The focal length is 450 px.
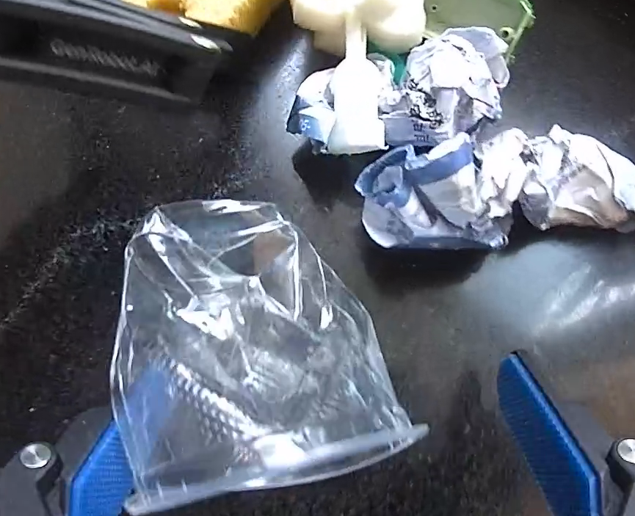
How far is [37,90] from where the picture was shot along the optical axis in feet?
0.594

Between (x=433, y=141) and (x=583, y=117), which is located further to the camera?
(x=583, y=117)

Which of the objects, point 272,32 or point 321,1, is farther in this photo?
point 272,32

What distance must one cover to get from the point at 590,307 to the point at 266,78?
0.151 metres

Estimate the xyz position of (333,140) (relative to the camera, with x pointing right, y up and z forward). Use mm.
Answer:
(5, 36, 134)

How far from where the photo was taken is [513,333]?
134 mm

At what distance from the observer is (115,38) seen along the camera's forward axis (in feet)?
0.299

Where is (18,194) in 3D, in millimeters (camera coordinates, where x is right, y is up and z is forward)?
(-129, 26, 162)

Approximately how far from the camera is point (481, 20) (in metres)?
0.144

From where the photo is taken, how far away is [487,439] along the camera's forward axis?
0.124 meters

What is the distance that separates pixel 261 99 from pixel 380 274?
0.273 feet

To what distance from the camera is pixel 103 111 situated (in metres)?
0.172

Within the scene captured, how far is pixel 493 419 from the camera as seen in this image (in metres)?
0.126

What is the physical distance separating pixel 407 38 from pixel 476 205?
0.200 feet

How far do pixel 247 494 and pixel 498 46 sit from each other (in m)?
0.169

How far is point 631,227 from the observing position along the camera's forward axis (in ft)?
0.438

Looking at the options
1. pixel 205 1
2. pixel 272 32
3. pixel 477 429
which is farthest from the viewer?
pixel 272 32

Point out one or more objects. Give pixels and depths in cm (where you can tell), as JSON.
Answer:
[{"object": "green board", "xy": [473, 3], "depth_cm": 14.3}, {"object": "crushed clear plastic cup", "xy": [246, 347]}]
